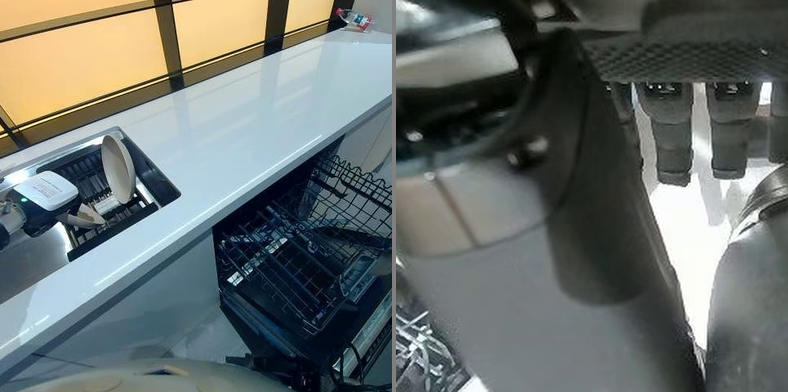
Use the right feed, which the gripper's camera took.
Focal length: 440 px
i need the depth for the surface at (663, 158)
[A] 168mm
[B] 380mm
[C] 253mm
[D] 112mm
[A]
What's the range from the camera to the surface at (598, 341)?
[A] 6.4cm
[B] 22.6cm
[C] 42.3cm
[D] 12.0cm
[A]
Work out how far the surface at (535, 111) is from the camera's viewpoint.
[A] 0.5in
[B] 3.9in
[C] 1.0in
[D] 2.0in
[D]
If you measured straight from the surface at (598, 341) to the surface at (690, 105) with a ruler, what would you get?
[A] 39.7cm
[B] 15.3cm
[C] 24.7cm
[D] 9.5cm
[D]
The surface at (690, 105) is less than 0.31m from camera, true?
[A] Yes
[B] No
[A]
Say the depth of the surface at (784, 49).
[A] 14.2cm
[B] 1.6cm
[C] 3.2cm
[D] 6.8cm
[D]
